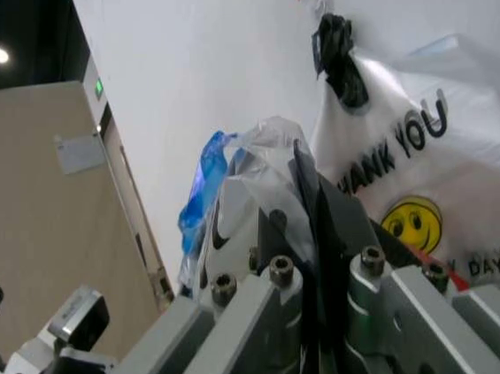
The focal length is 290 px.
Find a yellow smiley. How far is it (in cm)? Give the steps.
Location: (412, 219)
Edges: (393, 206), (439, 237)
Apparent size = sqrt((439 - 393)^2 + (237 - 206)^2) = 55 px
Physical size: about 7.1 cm
Depth = focal length * physical size / apparent size = 290 * 7.1 / 55 = 37.4 cm
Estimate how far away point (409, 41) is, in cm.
38.0
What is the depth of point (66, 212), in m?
1.917
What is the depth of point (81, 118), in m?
2.181
